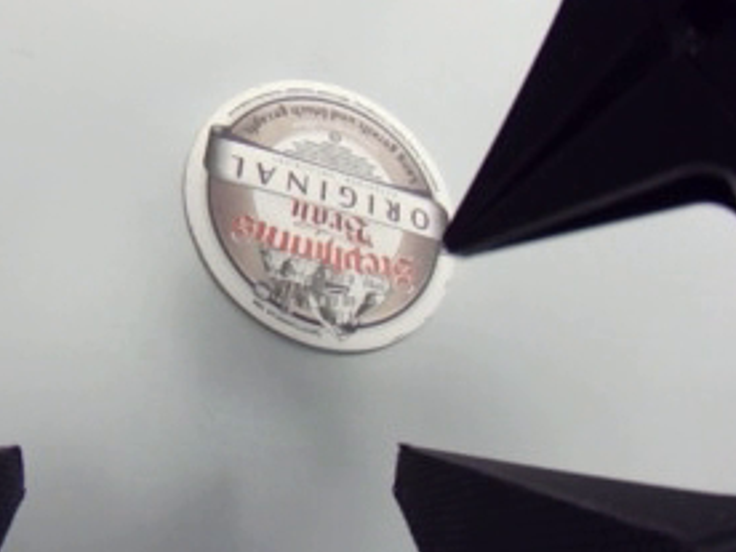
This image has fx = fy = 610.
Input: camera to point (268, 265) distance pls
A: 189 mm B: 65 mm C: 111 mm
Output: A: 189 mm
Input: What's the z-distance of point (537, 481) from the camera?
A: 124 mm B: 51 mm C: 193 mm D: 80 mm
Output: D: 80 mm
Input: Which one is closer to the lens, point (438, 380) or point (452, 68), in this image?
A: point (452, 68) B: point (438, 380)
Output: B: point (438, 380)
